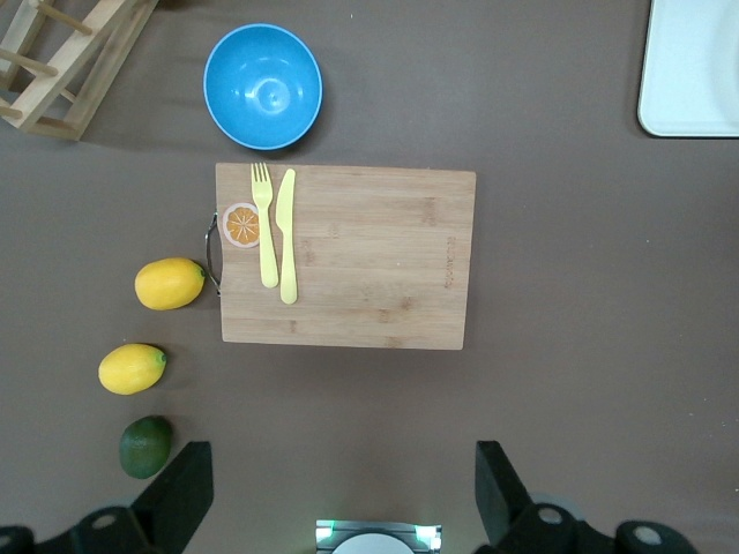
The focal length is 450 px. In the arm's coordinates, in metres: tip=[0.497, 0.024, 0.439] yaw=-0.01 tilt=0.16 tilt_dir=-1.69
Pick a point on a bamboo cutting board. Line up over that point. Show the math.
Bamboo cutting board: pixel (383, 236)
Going straight down, the gripper lands at: (370, 249)
Offset right in the picture ≈ 0.017 m
Offset up in the picture ≈ 0.016 m
Picture right, in the arm's axes = (cos(yaw), sin(yaw)) = (cos(-0.01), sin(-0.01)) = (1.000, -0.010)
Picture up, in the arm's axes = (-sin(yaw), cos(yaw)) = (0.010, 1.000)
Move = offset right · picture right + offset up · picture up = 0.017 · (1.000, -0.010) + 0.016 · (0.010, 1.000) = (0.017, 0.016) m
Target = tip + move = (0.497, 0.024) + (0.017, 0.016) = (0.514, 0.040) m
Length of the move = √(0.017² + 0.016²) = 0.023 m
Lined up to begin with (within 0.02 m)? 0.023 ≥ 0.02, so no
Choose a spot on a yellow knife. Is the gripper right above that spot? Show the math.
Yellow knife: pixel (289, 283)
Going straight down, the gripper lands at: (370, 249)
Offset right in the picture ≈ -0.109 m
Offset up in the picture ≈ -0.043 m
Picture right, in the arm's axes = (cos(yaw), sin(yaw)) = (cos(-0.01), sin(-0.01)) = (1.000, -0.010)
Picture up, in the arm's axes = (-sin(yaw), cos(yaw)) = (0.010, 1.000)
Move = offset right · picture right + offset up · picture up = -0.109 · (1.000, -0.010) + (-0.043) · (0.010, 1.000) = (-0.109, -0.042) m
Target = tip + move = (0.497, 0.024) + (-0.109, -0.042) = (0.388, -0.018) m
Length of the move = √((-0.109)² + (-0.042)²) = 0.117 m
Lined up (within 0.02 m)? 0.117 ≥ 0.02, so no
